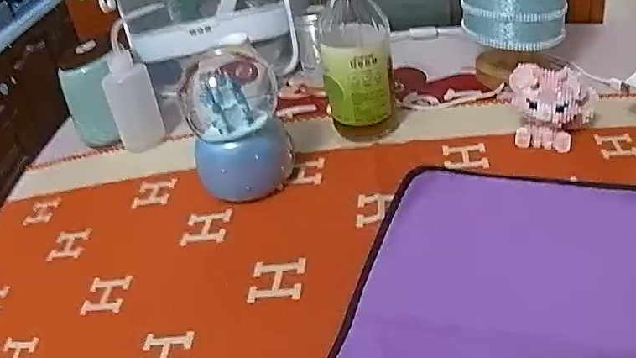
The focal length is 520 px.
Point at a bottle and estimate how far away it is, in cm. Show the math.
Position in the image: (360, 57)
Endpoints: (317, 49), (390, 45)
Span in the image = √((390 - 317)² + (49 - 45)²) = 73 px
Real span ≈ 7.4 cm
Depth = focal length × real span / span in the image = 520 × 7.4 / 73 = 52.7 cm
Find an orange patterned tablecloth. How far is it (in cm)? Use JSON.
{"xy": [127, 301], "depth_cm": 42.7}
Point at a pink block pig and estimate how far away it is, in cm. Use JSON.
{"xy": [544, 103], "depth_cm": 50.2}
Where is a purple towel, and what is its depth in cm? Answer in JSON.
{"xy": [522, 326], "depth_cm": 37.4}
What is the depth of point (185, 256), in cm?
46.2
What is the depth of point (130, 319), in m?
0.412
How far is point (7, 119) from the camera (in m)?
1.334
